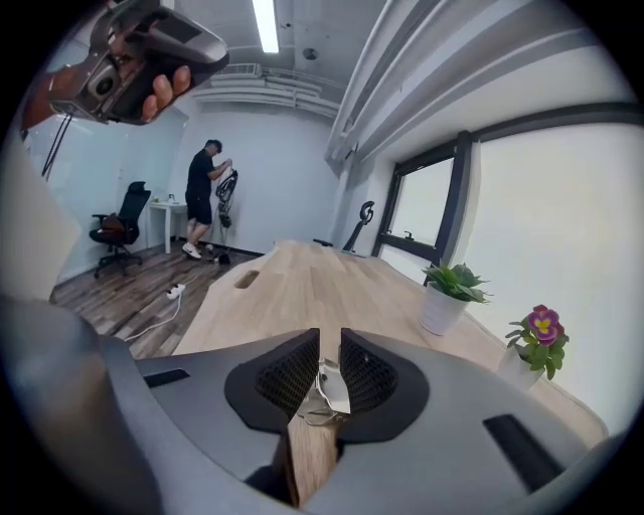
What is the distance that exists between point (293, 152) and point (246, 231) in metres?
1.570

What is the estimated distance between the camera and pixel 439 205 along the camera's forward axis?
3.073 ft

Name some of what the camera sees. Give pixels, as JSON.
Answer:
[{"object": "ceiling lamp", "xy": [265, 24]}]

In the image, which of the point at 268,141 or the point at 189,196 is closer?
the point at 189,196

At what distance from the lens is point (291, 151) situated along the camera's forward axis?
2.204m

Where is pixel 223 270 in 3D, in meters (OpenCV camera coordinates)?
(-1.318, 0.177, 1.748)

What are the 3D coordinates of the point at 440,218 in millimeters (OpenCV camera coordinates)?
(815, -269, 921)

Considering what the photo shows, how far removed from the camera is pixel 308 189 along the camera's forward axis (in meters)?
2.409

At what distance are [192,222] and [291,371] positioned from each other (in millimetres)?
2441

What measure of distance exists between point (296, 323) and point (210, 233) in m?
2.875

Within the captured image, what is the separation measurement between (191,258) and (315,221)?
6.602 ft

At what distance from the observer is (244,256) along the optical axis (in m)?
2.363

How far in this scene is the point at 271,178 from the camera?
7.501 ft

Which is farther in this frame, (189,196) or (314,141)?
(314,141)

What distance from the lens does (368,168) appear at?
1667 millimetres

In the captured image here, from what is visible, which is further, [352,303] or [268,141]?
[268,141]

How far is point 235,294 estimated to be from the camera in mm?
286

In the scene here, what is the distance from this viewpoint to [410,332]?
280mm
